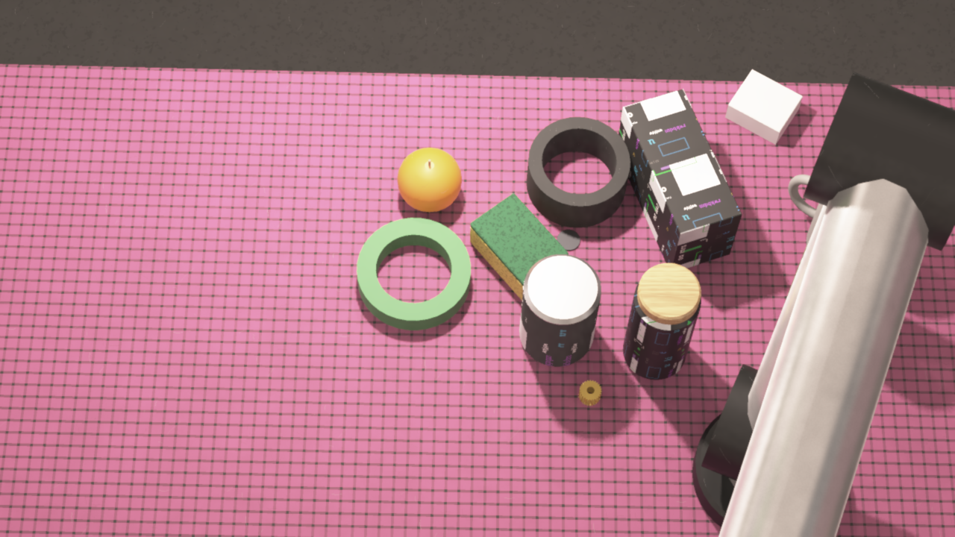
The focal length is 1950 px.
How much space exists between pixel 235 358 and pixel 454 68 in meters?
1.091

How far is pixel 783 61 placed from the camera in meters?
2.938

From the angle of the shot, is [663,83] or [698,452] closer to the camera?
[698,452]

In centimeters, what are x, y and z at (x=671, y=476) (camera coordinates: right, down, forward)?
(18.8, 20.1, 187.8)

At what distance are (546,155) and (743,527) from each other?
0.716m

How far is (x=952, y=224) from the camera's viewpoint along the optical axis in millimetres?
1418

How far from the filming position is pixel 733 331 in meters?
1.946

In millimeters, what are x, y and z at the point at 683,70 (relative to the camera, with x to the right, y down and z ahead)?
(309, -298, 2928)

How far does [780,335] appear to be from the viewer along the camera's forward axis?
163.8 centimetres

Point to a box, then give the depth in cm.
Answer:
(763,107), 202.9 cm

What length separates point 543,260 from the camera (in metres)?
1.854

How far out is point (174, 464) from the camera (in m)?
1.874

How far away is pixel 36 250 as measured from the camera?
1970 mm

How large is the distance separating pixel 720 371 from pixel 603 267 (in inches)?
6.29

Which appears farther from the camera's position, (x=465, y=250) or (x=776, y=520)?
(x=465, y=250)

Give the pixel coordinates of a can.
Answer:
(559,309)

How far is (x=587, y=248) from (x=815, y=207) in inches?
9.51

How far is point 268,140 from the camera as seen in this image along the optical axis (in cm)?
203.1
